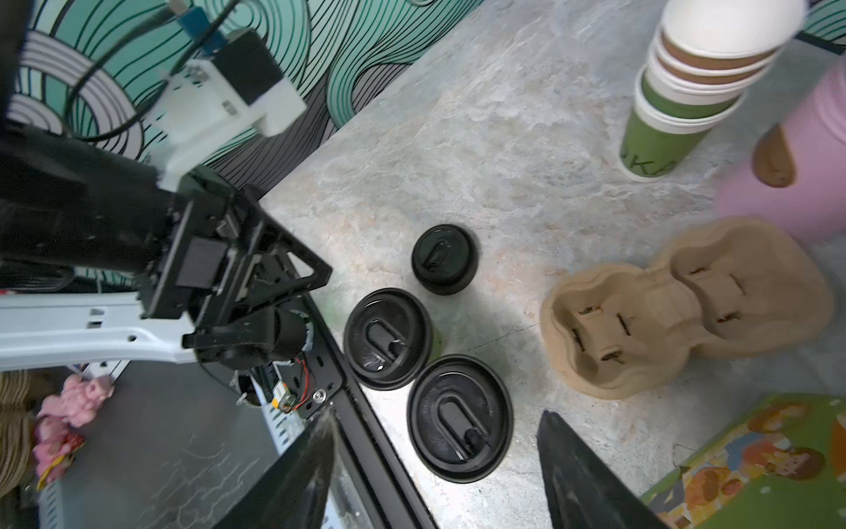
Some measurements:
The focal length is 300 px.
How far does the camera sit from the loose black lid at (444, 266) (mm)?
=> Roughly 374 millimeters from the viewpoint.
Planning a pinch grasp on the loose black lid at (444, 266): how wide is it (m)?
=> Around 0.086 meters across.
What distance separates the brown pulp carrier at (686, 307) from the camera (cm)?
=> That's 25.4 centimeters.
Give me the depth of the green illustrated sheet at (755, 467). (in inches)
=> Looks like 8.5 inches.
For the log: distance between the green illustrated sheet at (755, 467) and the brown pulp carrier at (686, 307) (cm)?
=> The distance is about 11.3 centimeters.
